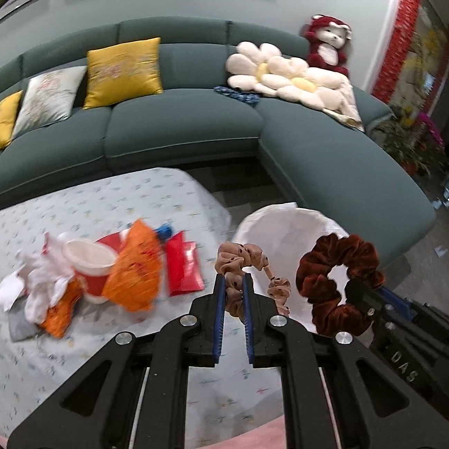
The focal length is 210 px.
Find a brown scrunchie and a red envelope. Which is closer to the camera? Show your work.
Brown scrunchie: at (331, 251), depth ≈ 15.6 cm
Red envelope: at (183, 271), depth ≈ 30.3 cm
Comparison: 15.6 < 30.3
Closer: brown scrunchie
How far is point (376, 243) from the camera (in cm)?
52.9
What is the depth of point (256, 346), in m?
0.069
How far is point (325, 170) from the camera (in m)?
0.668
